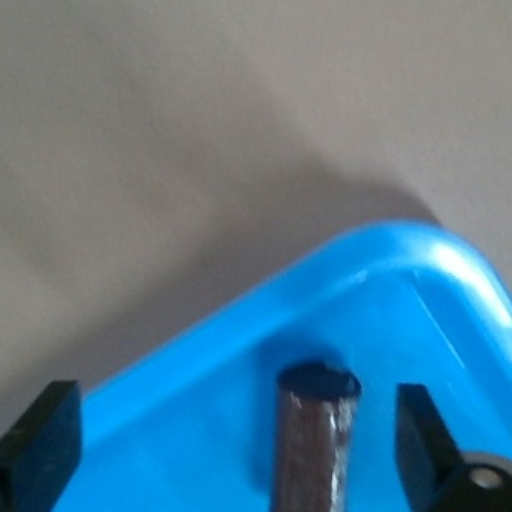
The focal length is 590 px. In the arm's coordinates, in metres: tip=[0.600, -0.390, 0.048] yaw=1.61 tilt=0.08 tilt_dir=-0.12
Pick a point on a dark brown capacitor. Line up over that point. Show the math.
Dark brown capacitor: at (319, 395)
Where the gripper would land: (247, 347)
Error right in the image ≈ 0.024 m
Error up in the image ≈ -0.008 m
Image right, in the arm's axes = (cos(yaw), sin(yaw)) = (cos(1.61), sin(1.61)) = (-0.039, 0.999)
Image up, in the arm's axes = (-sin(yaw), cos(yaw)) = (-0.999, -0.039)
Move = error right × image right + error up × image up = 0.024 × (-0.039, 0.999) + (-0.008) × (-0.999, -0.039) = (0.007, 0.024) m
Goal = tip + move = (0.600, -0.390) + (0.007, 0.024) = (0.607, -0.366) m
Distance to move = √(0.007² + 0.024²) = 0.025 m
Lined up before the move (within 0.02 m)? 0.025 ≥ 0.02, so no
